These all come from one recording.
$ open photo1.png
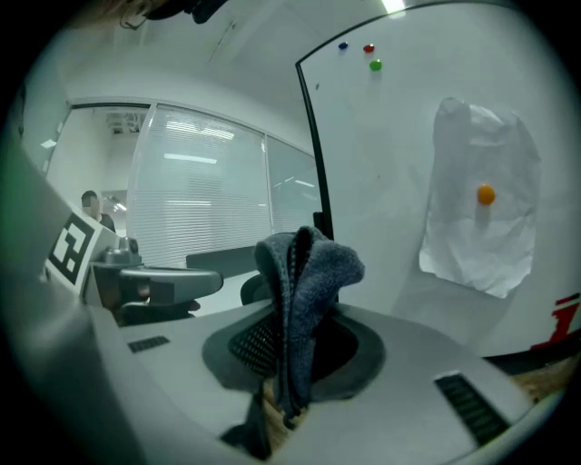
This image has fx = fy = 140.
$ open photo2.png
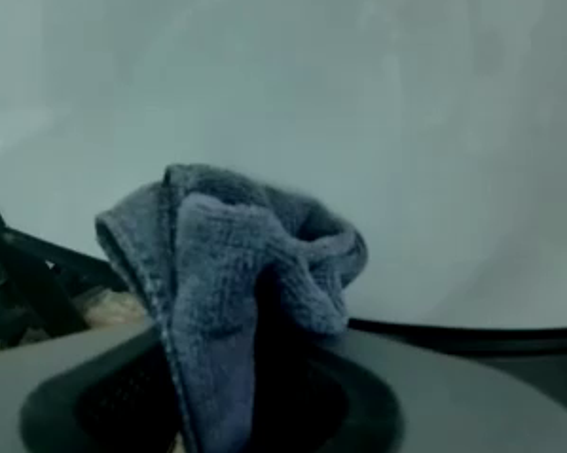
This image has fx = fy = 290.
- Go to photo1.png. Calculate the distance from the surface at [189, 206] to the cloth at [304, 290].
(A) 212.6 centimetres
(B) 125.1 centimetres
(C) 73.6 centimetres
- (B) 125.1 centimetres
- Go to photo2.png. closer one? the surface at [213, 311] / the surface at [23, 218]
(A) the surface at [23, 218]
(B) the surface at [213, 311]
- (B) the surface at [213, 311]
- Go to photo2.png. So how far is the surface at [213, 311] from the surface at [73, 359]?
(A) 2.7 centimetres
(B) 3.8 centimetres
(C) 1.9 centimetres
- (B) 3.8 centimetres
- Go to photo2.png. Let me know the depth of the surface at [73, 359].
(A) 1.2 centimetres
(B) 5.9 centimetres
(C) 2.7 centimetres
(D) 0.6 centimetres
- (B) 5.9 centimetres
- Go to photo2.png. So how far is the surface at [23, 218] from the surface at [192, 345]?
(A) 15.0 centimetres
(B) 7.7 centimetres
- (A) 15.0 centimetres
